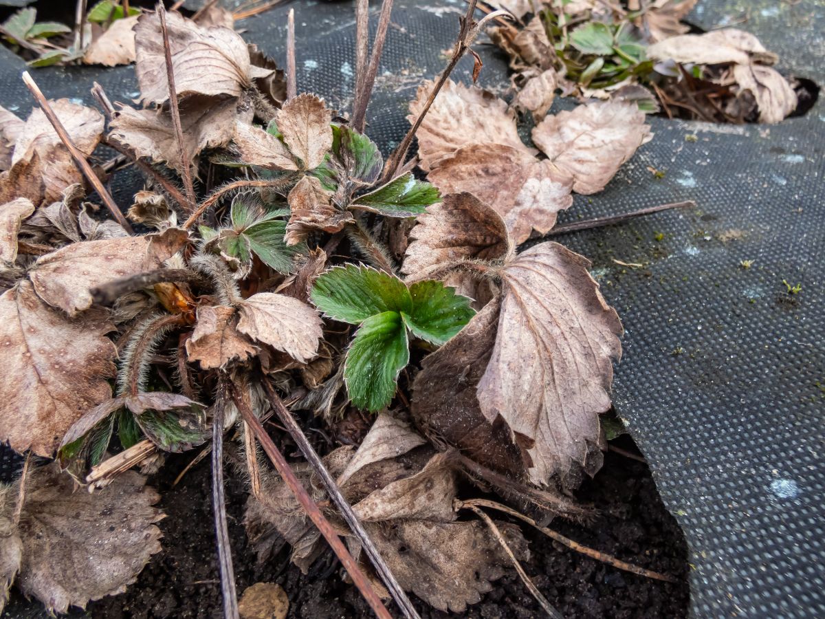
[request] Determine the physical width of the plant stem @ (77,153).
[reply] 0.003 m
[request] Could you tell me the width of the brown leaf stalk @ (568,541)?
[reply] 0.002 m
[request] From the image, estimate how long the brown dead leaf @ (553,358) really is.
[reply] 0.065 m
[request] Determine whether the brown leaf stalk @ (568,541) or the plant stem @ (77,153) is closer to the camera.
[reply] the brown leaf stalk
